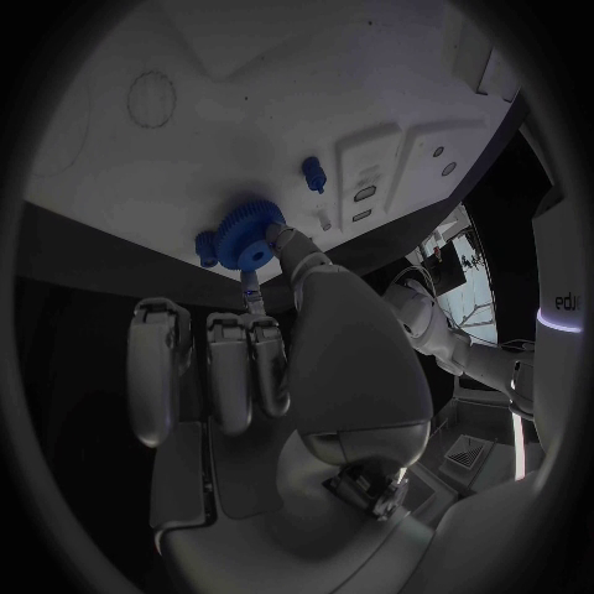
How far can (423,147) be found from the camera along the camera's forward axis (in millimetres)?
98

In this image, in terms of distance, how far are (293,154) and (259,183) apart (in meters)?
0.030

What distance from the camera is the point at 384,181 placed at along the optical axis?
0.438 ft

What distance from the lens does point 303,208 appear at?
15.2cm

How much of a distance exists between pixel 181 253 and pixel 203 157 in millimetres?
86

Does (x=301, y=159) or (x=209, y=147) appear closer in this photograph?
(x=209, y=147)

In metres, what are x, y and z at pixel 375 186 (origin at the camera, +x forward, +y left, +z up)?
(0.137, -0.080, 0.086)

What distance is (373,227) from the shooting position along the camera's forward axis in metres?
0.237

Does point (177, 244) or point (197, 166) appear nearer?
point (197, 166)

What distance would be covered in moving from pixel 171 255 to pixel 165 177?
74 millimetres

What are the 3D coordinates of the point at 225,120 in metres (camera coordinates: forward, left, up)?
(0.062, 0.034, 0.071)

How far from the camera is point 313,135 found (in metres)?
0.086

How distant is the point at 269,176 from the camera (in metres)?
0.106

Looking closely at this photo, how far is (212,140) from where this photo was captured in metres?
0.067

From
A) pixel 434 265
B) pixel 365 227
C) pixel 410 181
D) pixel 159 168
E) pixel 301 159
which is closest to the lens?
pixel 159 168

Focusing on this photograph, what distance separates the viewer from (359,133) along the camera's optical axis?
0.090 meters

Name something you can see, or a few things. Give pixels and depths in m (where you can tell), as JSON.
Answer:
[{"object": "gear", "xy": [245, 234], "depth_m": 0.124}, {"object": "board", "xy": [246, 100]}, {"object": "small blue peg", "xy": [314, 175], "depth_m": 0.102}]

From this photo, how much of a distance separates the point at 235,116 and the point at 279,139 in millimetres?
29
